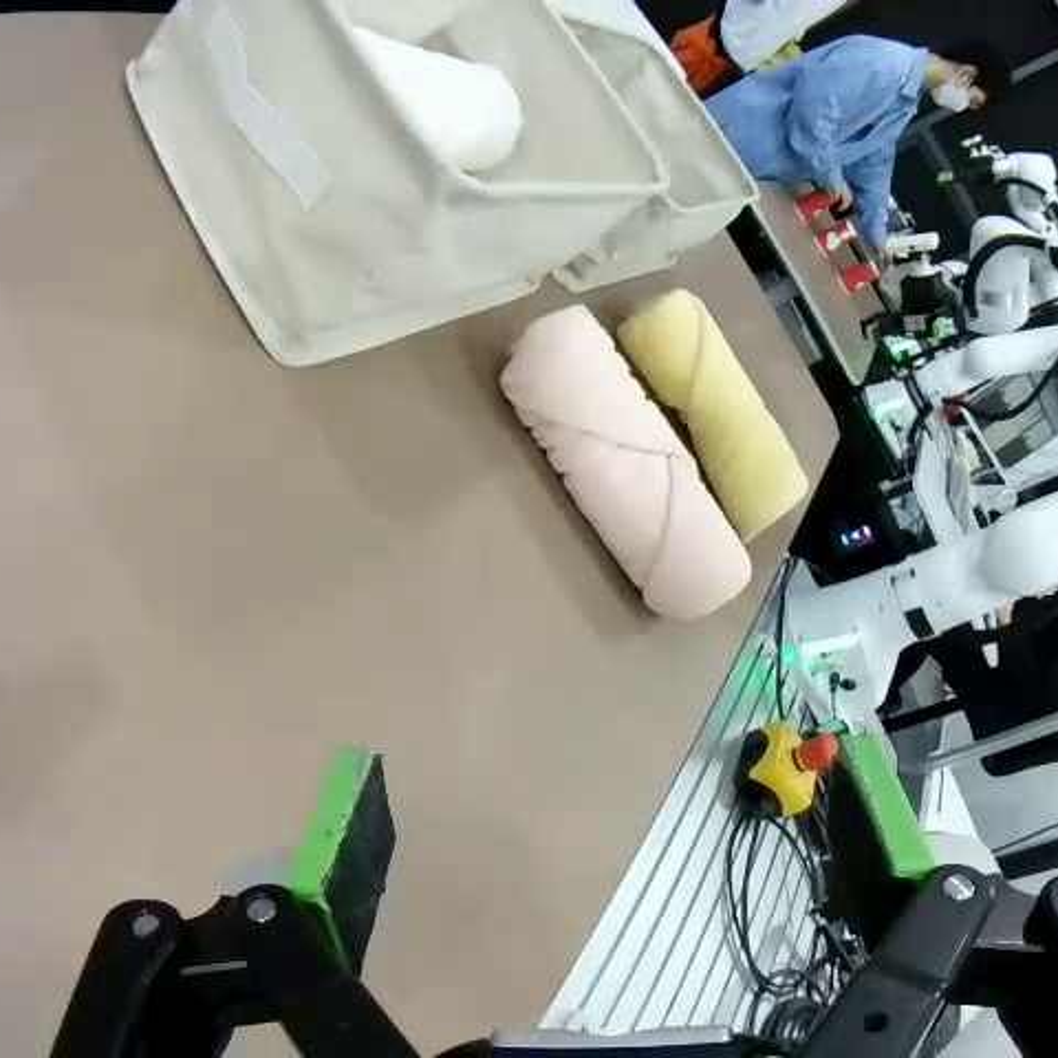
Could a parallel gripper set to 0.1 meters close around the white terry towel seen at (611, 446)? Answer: yes
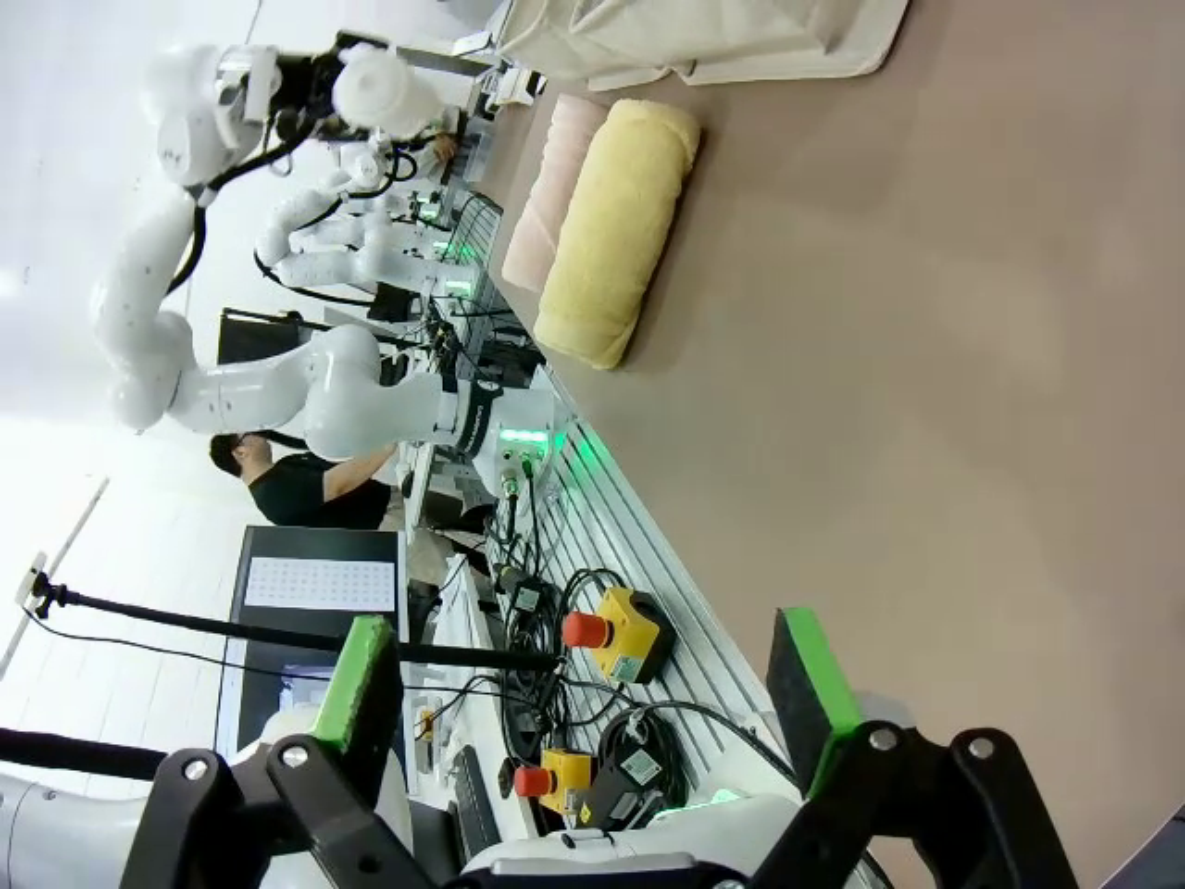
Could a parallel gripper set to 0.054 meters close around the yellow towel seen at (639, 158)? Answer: no
